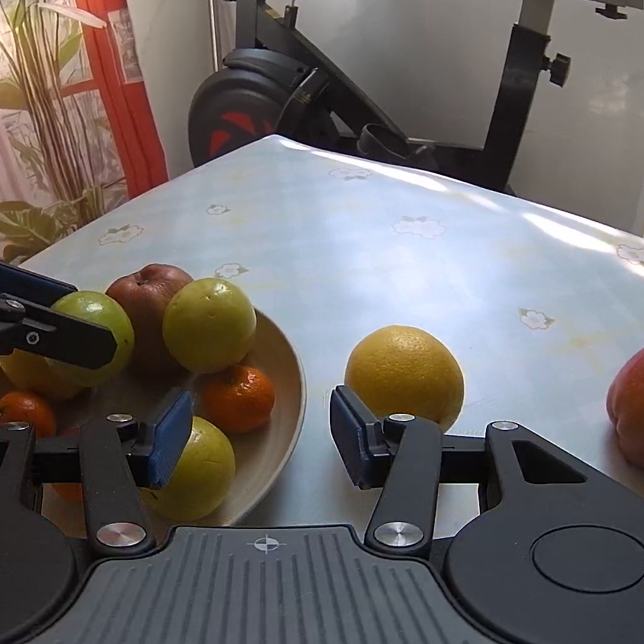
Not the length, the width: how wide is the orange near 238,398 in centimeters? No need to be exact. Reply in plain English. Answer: The estimated width of the orange near 238,398 is 4 centimeters.
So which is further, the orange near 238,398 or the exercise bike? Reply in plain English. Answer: When the orange near 238,398 and the exercise bike are compared by camera distance, the farther is the exercise bike.
